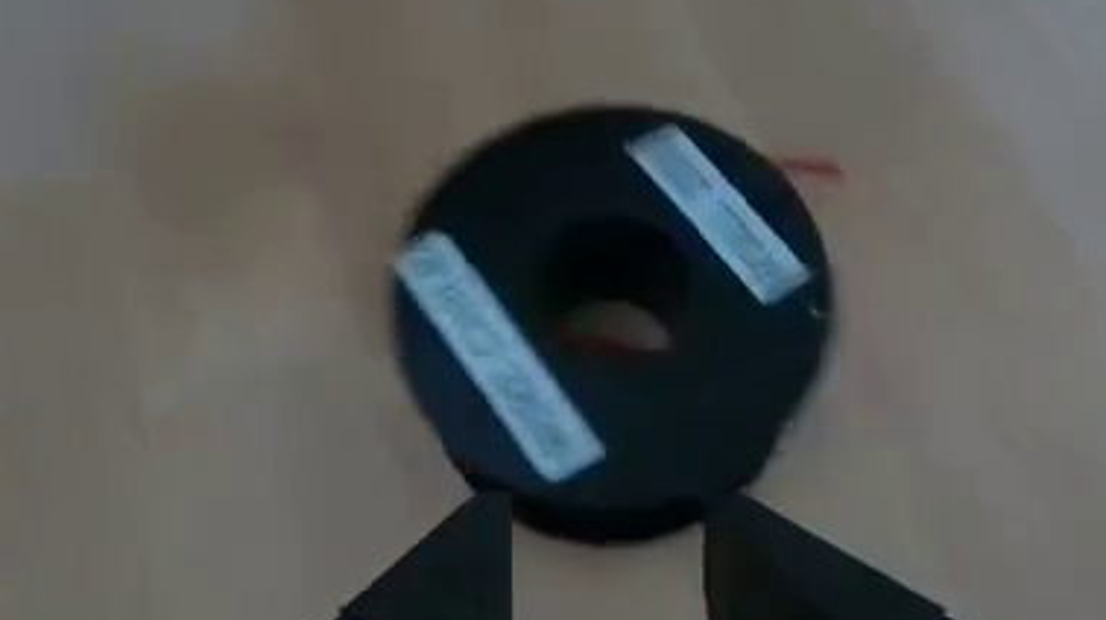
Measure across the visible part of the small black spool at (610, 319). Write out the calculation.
Physical span ≈ 6.3 cm
Edges: (420, 211), (784, 417)
Apparent span = √((784 − 420)² + (417 − 211)²) = 418 px
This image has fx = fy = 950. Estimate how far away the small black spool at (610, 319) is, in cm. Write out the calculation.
Distance = focal length × physical span ÷ apparent span = 950 × 6.3 ÷ 418 = 14.3 cm
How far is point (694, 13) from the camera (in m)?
0.20
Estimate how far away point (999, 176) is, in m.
0.18
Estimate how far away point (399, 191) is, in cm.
18.9
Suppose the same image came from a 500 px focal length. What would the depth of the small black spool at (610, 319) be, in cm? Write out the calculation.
Distance = focal length × physical span ÷ apparent span = 500 × 6.3 ÷ 418 = 7.5 cm
